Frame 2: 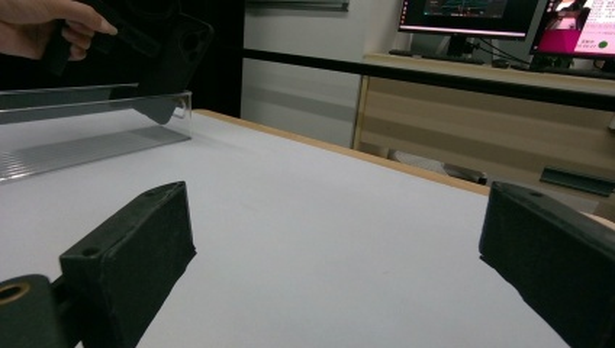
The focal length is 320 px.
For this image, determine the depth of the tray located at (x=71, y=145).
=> 14.4 in
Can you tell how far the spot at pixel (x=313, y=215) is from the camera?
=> 12.6 in
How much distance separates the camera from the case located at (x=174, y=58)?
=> 18.8 in
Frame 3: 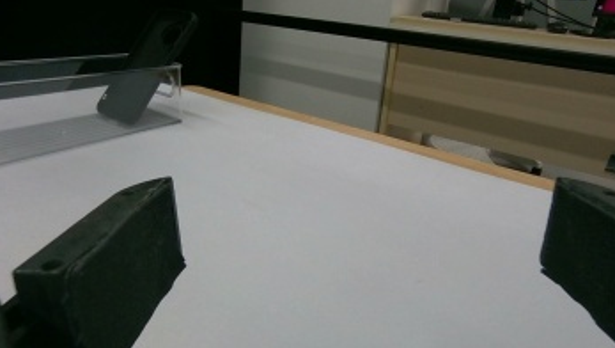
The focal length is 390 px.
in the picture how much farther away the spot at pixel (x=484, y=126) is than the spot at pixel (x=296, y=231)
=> 43.1 in
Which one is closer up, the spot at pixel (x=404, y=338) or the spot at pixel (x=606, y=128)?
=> The spot at pixel (x=404, y=338)
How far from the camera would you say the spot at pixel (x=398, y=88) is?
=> 60.3 in
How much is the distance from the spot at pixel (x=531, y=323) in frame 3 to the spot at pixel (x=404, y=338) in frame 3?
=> 3.1 in
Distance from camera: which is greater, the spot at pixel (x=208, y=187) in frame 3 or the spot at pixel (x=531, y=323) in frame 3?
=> The spot at pixel (x=208, y=187) in frame 3
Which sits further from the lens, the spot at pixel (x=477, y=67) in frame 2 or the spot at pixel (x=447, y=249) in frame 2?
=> The spot at pixel (x=477, y=67) in frame 2
